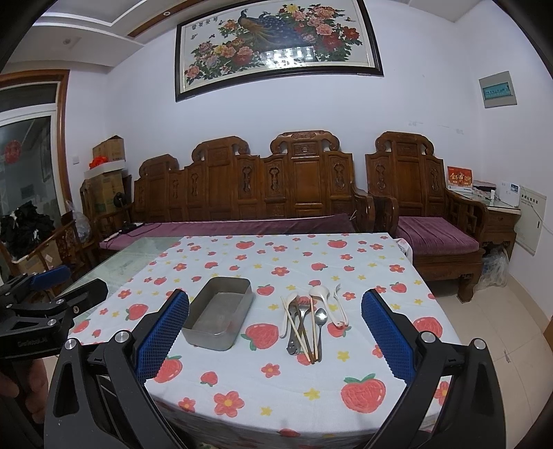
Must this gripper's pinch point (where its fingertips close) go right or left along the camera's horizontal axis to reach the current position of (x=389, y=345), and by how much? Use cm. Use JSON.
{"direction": "right", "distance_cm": 4.9}

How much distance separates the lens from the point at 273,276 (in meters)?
0.651

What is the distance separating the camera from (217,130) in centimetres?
160.5

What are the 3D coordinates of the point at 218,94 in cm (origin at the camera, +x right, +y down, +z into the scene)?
(-48.4, -118.3, 149.0)

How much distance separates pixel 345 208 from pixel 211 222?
102.9 centimetres

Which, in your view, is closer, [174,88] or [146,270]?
[146,270]

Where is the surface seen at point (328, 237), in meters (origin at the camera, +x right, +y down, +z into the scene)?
(0.231, 0.018, 0.904)

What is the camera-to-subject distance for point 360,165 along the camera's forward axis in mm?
1479

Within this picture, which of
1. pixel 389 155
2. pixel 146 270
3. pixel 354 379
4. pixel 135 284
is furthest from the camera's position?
pixel 389 155

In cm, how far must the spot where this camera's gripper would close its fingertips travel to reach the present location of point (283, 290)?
47.1

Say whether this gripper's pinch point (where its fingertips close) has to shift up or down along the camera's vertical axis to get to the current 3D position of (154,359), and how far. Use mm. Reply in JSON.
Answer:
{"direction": "down", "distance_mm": 18}

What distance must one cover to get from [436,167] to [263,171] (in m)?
1.410

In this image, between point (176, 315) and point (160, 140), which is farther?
point (160, 140)

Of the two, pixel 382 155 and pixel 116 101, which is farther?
pixel 116 101

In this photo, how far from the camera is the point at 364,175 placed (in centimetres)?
149.5

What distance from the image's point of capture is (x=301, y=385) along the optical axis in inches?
11.85

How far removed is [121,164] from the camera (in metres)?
1.745

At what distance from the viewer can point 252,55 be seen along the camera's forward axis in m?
1.307

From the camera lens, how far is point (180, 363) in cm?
34.9

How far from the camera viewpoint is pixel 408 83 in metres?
1.153

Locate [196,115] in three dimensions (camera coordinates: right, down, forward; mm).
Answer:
(-702, -1043, 1586)

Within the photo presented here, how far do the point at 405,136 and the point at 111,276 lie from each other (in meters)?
2.025

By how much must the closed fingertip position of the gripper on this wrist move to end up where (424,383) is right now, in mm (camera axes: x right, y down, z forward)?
(46, 11, -88)

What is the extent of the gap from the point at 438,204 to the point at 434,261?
2.309 feet

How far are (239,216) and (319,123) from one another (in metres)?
0.961

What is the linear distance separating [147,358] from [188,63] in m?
2.233

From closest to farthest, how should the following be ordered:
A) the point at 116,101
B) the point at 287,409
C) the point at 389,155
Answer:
the point at 287,409 → the point at 389,155 → the point at 116,101
